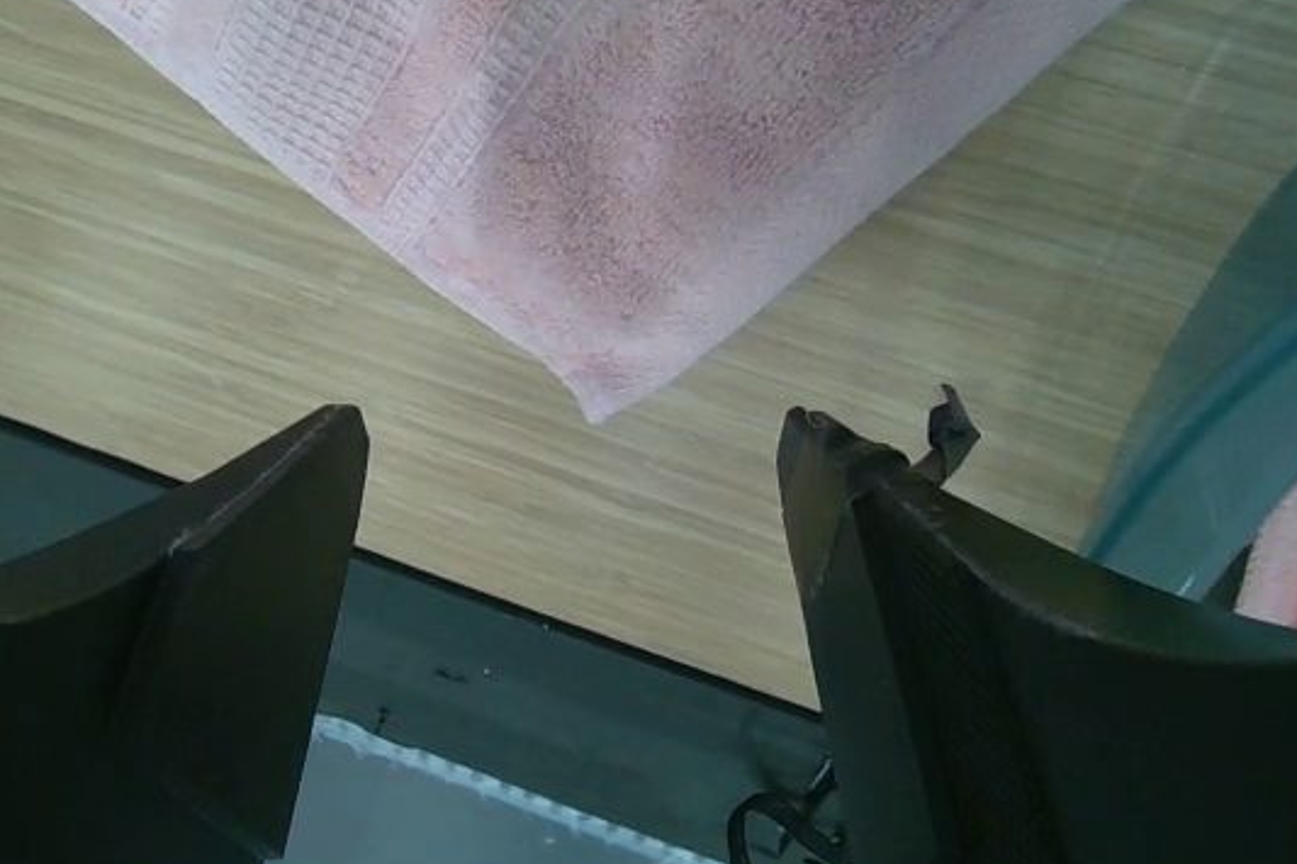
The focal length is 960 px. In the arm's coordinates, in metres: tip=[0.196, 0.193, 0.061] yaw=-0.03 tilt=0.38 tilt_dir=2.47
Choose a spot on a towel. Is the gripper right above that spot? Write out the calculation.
Towel: at (607, 15)
Going straight down, the gripper lands at: (652, 250)
Gap right in the image ≈ -0.009 m
Gap up in the image ≈ 0.047 m
Image right, in the arm's axes = (cos(yaw), sin(yaw)) = (cos(-0.03), sin(-0.03)) = (1.000, -0.030)
Image up, in the arm's axes = (-sin(yaw), cos(yaw)) = (0.030, 1.000)
Move = gap right · image right + gap up · image up = -0.009 · (1.000, -0.030) + 0.047 · (0.030, 1.000) = (-0.008, 0.047) m
Goal = tip + move = (0.196, 0.193) + (-0.008, 0.047) = (0.188, 0.240) m
Distance to move = √((-0.008)² + 0.047²) = 0.048 m
Lined up (within 0.02 m)? 0.048 ≥ 0.02, so no
